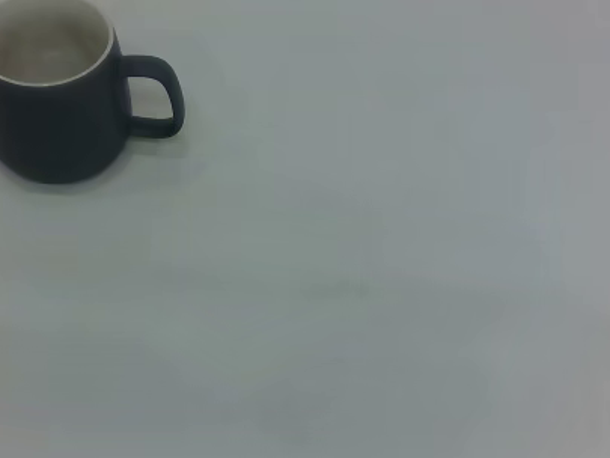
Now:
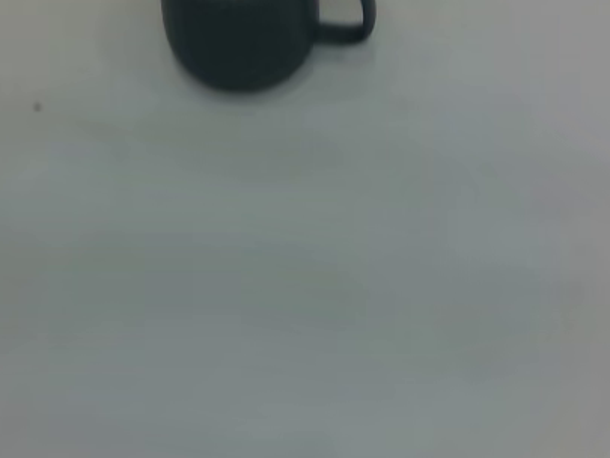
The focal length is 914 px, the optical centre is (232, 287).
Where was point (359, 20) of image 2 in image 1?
[169, 116]
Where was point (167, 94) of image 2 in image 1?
out of view
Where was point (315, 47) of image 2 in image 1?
[129, 141]
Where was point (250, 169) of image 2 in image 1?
[69, 257]
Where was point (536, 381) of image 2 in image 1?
[349, 448]
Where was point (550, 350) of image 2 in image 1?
[360, 417]
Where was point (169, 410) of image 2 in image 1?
out of view
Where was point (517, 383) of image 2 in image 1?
[332, 450]
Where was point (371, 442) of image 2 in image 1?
out of view
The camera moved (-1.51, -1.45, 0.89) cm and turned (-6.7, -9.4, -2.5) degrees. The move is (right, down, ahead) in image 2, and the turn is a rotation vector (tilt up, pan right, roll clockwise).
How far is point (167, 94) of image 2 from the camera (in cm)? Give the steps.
Same point in image 1: out of view, so can't triangulate
Depth by eye ≈ 55.0 cm
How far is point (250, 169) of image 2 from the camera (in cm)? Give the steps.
Same point in image 1: (69, 257)
Lens distortion: small
Corrected for the turn = (69, 257) rotated by (6.7, 9.4, 2.5) degrees = (224, 146)
Parallax in x = 224 - 250 = -26 px
Pixels from centre = 224 - 232 = -8 px
Depth = (focal length · move right - pixels from centre · move ahead) / parallax = (914 · (-1.51) - (-8) · 0.89) / (-26) = (-1380.14 - (-7.12)) / (-26) = -1373.02 / (-26) = 52.8 cm
